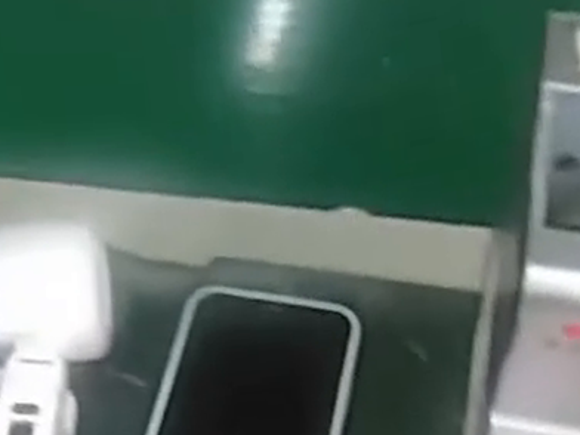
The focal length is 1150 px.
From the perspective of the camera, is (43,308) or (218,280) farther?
(218,280)

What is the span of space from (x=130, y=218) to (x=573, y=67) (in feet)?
0.694

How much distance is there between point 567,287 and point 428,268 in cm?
18.5

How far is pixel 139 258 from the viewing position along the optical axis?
0.511 meters

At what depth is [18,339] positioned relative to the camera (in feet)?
1.457

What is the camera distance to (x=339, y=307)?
1.584ft

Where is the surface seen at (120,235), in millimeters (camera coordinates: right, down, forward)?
(-75, 8, 509)

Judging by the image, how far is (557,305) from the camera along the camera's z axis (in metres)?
0.332

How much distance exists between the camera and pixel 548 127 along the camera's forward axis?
14.58 inches

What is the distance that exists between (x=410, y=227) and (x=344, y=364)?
91 mm

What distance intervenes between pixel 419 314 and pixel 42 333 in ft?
0.518

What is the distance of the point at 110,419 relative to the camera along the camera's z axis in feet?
1.488

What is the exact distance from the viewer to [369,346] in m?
0.481

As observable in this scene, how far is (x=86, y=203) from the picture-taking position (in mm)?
512

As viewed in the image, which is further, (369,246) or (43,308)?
(369,246)

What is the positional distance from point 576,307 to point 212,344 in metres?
0.184

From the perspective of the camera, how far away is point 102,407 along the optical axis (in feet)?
1.499

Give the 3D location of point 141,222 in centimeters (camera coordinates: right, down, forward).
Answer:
(-6.6, 0.2, 51.0)

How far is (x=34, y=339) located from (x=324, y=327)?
0.388ft

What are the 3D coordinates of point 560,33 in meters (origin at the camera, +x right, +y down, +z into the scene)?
(0.089, -0.061, 0.394)

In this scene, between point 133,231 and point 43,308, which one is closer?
point 43,308
